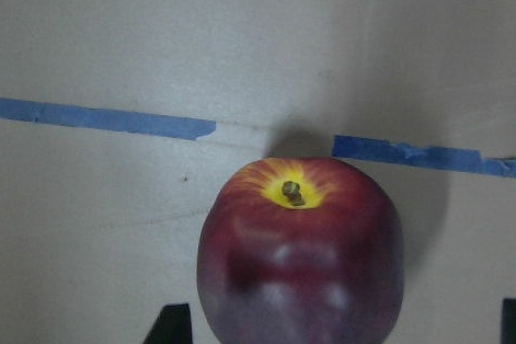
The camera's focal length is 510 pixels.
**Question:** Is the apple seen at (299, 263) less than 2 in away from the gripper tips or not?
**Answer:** Yes.

